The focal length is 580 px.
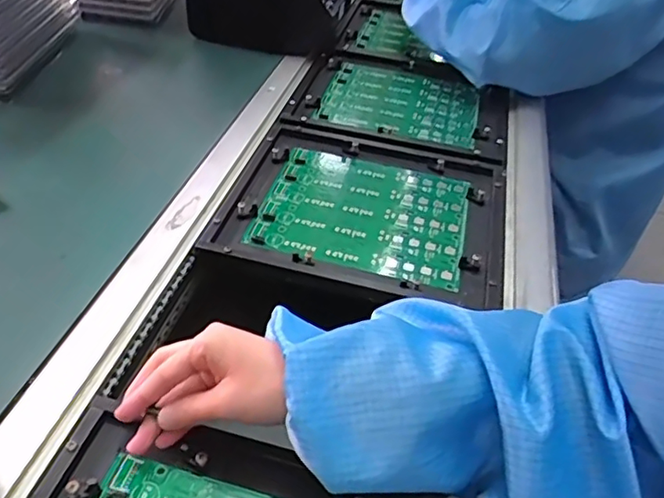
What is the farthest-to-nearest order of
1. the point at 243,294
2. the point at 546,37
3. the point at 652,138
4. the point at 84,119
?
1. the point at 652,138
2. the point at 546,37
3. the point at 84,119
4. the point at 243,294

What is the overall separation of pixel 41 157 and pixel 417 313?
1.390 feet

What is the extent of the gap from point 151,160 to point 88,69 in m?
0.219

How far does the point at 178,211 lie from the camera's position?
550 mm

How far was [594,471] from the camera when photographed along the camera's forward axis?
1.203ft

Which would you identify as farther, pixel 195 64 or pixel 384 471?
pixel 195 64

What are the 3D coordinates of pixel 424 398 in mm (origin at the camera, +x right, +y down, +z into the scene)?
(54, 88, 340)

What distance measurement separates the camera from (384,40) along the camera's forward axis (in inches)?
35.95

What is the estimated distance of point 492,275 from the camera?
1.725ft

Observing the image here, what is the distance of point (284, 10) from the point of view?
0.815m

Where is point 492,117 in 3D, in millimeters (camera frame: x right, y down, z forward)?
(201, -165, 738)

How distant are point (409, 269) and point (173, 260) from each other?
8.36 inches

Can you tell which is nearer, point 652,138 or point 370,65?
point 370,65

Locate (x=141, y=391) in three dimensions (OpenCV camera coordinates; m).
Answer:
(-0.120, 0.089, 0.358)

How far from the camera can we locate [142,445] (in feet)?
1.192

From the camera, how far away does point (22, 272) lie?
1.635 ft

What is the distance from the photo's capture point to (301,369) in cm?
32.1

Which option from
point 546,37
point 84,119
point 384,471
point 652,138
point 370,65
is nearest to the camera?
point 384,471

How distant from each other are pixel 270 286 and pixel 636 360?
0.294m

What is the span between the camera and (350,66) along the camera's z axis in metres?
0.820

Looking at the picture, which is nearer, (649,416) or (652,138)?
(649,416)

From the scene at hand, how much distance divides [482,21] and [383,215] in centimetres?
31.7

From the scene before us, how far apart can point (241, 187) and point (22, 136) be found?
9.59 inches
